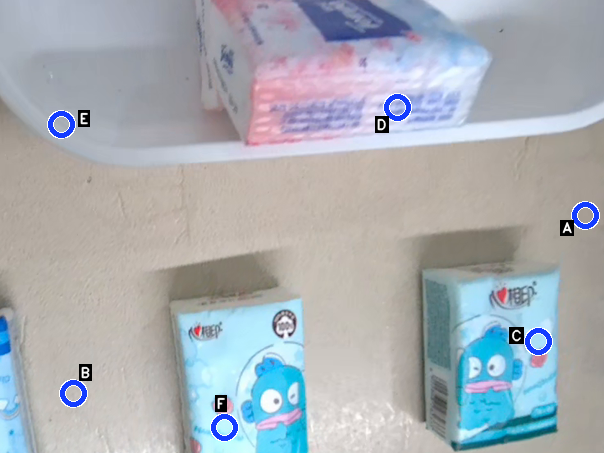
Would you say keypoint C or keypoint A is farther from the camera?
keypoint A
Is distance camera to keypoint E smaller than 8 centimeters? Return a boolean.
False
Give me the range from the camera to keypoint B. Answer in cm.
21.9
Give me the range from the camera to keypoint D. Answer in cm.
18.0
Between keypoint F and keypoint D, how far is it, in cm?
12.9
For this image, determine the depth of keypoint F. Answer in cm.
21.6
